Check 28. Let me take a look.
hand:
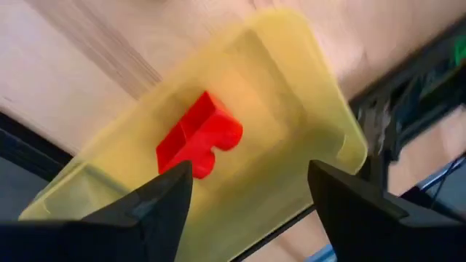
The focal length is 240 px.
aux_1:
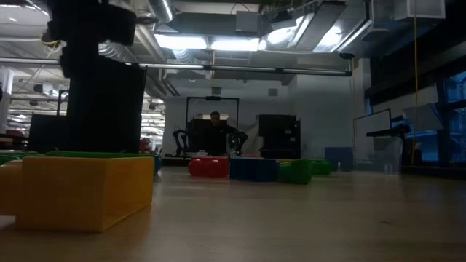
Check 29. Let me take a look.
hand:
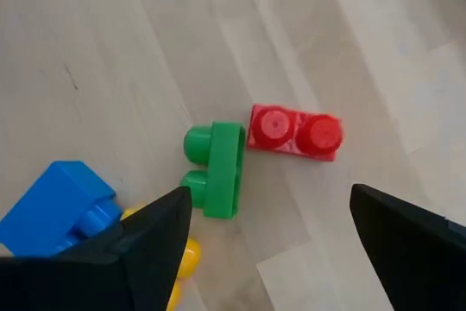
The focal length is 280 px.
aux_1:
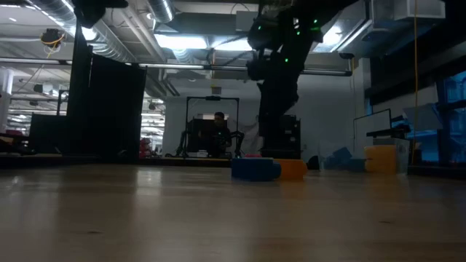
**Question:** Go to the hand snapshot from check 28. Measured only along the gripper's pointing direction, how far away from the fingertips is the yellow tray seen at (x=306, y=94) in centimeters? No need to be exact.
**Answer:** 9 cm along the approach axis.

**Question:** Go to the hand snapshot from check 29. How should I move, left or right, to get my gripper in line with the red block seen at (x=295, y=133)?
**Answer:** Right.

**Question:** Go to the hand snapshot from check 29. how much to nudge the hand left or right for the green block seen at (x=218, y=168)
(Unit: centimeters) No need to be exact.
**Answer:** My estimate is 3 cm left.

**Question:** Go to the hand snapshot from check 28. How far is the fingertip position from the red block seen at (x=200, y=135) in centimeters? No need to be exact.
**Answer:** The gap is 6 cm.

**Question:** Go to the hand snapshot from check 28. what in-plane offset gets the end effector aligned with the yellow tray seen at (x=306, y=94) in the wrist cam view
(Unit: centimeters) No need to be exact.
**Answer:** About 5 cm right and 2 cm up.

